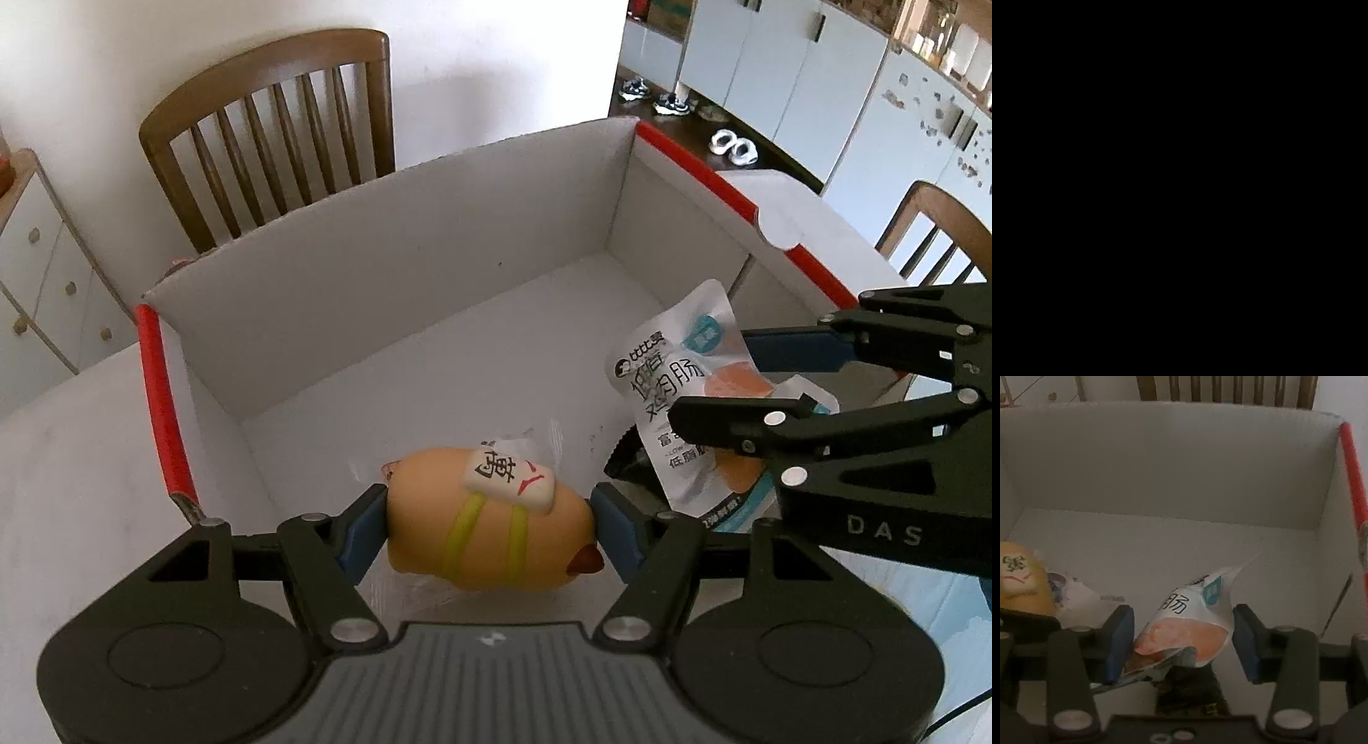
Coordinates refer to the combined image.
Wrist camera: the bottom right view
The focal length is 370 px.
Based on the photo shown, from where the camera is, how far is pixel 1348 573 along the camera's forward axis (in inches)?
7.34

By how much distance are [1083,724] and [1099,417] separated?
9.28 inches

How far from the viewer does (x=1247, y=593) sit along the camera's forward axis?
0.886 ft

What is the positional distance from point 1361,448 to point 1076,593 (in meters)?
1.000

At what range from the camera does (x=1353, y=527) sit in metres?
0.179

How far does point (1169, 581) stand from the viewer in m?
0.281

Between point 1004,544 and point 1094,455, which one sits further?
point 1094,455

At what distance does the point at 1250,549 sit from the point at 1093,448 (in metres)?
0.146

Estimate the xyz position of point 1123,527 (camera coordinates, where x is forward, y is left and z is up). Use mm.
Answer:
(317, 52, 27)

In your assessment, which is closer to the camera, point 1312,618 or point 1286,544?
point 1312,618

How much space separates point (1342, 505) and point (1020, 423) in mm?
243

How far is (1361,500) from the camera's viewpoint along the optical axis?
6.95 inches

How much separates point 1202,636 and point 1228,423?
0.513 ft

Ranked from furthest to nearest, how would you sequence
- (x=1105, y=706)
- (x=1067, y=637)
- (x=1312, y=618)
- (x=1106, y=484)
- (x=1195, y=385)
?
(x=1195, y=385) → (x=1106, y=484) → (x=1312, y=618) → (x=1105, y=706) → (x=1067, y=637)

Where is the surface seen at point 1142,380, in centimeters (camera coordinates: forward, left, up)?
(82.5, 10.3, 43.3)

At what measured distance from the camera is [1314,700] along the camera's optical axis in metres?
0.065

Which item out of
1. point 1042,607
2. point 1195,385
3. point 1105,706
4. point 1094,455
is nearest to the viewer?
point 1042,607

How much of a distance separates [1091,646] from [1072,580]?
5.60 inches

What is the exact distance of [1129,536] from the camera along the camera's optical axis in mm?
311

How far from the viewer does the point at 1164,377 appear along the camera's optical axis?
0.857m

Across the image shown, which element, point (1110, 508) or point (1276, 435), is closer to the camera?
point (1276, 435)

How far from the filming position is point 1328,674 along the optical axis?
3.52 inches

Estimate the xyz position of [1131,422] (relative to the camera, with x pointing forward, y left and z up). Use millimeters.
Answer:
(249, 37, 97)
